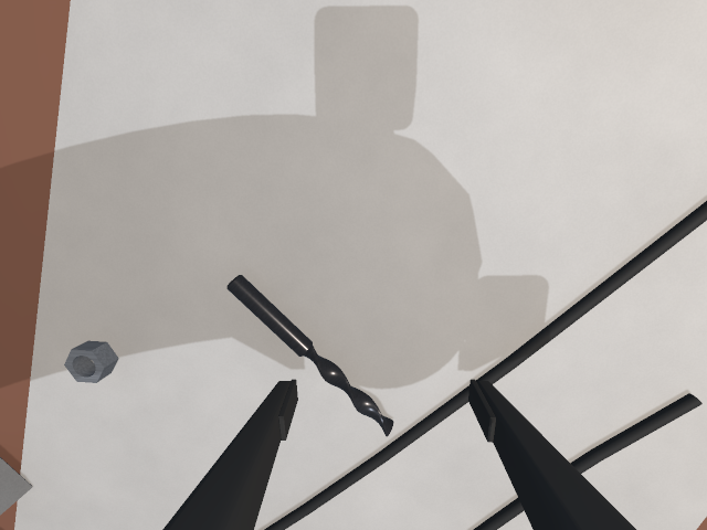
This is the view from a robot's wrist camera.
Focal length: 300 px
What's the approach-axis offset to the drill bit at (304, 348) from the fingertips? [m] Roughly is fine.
0.01 m forward.
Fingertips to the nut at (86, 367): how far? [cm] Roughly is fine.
14 cm.
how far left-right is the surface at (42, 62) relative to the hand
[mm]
From here, 134 mm to the left.
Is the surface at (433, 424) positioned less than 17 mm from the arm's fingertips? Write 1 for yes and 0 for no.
0
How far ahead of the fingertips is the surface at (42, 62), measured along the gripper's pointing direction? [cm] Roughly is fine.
Estimated 3 cm.
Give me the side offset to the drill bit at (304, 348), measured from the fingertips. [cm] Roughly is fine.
Best guess: 3 cm to the left.
